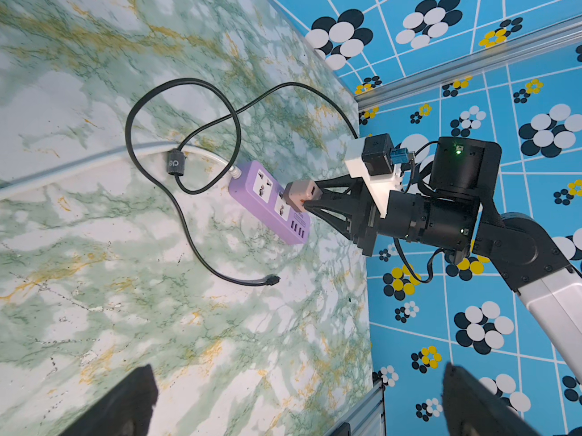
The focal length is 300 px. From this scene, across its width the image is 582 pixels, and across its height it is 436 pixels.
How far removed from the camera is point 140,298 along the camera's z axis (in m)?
0.288

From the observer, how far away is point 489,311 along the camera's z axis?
0.690 m

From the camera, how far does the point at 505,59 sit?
0.710m

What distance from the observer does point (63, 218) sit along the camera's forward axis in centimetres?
24.2

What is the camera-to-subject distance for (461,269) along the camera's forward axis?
2.392ft

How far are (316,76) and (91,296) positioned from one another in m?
0.570

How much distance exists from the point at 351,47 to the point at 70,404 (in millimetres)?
756

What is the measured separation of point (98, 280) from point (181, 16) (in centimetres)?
29.9

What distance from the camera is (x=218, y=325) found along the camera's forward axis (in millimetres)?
364

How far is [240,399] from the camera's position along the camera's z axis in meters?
0.381

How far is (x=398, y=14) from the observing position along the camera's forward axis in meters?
0.618

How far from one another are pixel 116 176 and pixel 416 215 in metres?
0.327

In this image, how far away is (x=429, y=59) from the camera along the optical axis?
74.8 centimetres

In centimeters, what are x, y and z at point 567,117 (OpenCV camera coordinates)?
(60.3, -20.5, 64.6)

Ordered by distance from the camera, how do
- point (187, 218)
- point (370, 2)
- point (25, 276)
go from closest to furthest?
point (25, 276)
point (187, 218)
point (370, 2)

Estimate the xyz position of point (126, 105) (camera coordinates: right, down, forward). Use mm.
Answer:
(-163, -104, 294)

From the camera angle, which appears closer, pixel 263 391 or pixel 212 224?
pixel 212 224

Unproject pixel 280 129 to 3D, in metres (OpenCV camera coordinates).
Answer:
(-0.017, -0.144, 0.516)

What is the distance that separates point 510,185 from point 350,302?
1.471ft

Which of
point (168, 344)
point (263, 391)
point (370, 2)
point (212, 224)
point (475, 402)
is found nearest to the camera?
point (475, 402)

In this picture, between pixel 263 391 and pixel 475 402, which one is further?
pixel 263 391

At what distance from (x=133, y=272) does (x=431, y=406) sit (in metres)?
0.766

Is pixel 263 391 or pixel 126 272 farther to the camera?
pixel 263 391
